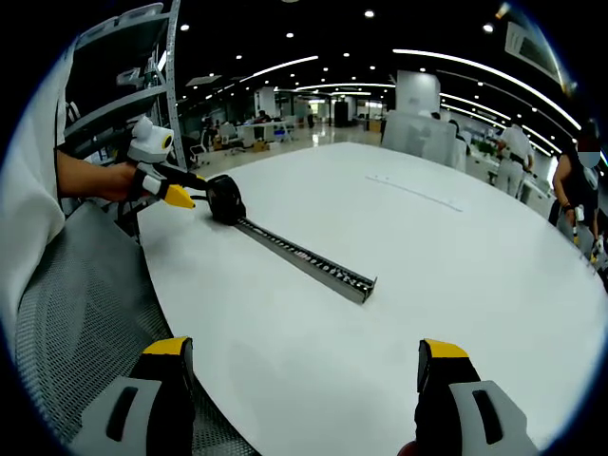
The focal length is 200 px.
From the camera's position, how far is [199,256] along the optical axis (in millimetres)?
272

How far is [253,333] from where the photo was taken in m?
0.179

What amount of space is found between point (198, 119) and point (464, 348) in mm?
6588

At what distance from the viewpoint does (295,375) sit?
0.145 m

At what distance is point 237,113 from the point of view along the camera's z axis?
505.6cm

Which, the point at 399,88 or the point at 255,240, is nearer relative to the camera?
the point at 255,240

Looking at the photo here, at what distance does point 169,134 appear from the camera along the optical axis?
24.7 centimetres

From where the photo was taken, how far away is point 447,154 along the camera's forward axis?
0.833 metres

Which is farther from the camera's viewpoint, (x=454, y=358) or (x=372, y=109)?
(x=372, y=109)

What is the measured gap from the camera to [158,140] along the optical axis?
9.06 inches

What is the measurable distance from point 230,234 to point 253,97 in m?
6.608

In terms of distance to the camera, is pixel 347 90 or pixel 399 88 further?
pixel 347 90

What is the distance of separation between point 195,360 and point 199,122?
6.440m

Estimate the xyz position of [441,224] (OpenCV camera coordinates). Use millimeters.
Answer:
(255, -30, 320)

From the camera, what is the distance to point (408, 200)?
39.3 cm

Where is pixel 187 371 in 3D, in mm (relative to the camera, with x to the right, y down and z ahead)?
(-62, 69, 75)

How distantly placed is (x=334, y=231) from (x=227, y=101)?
6616 millimetres
